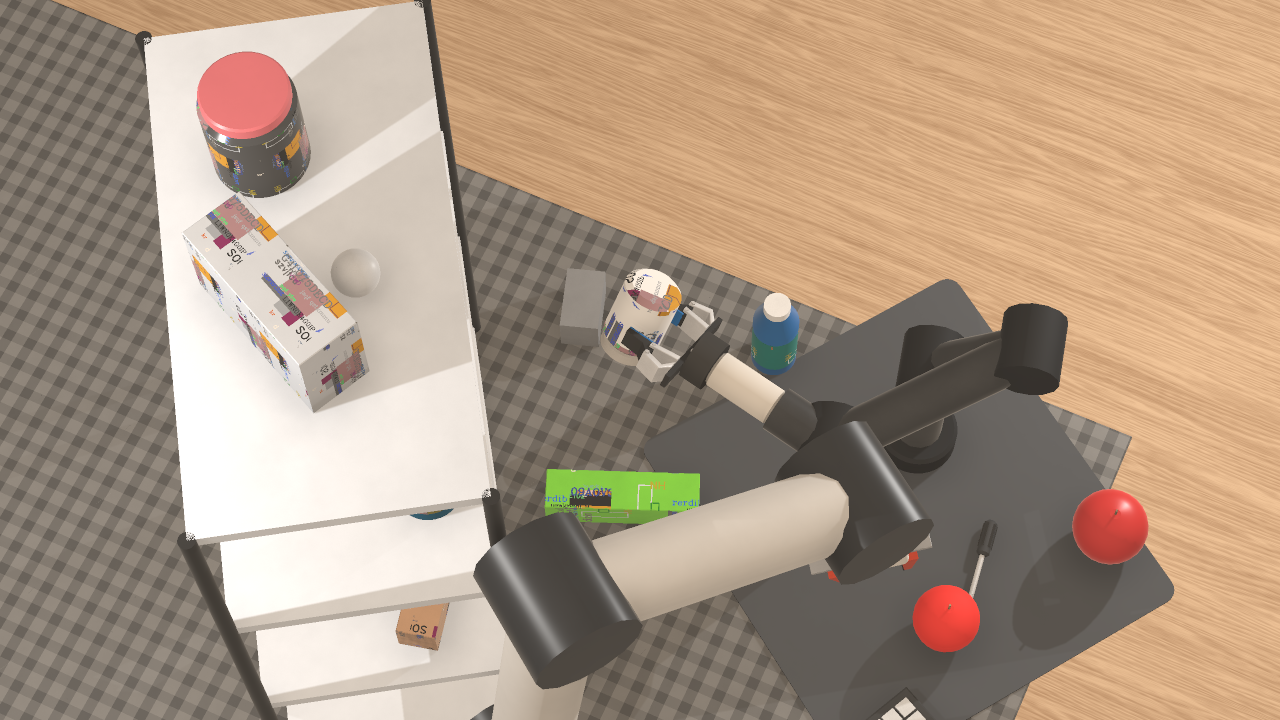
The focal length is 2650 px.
far object the box located at (620,494) vs the jar located at (253,124) ... the box
far object the screwdriver located at (983,549) vs the spot at pixel (1136,235) ... the spot at pixel (1136,235)
far object the block located at (583,307) vs the spot at pixel (593,110) ... the spot at pixel (593,110)
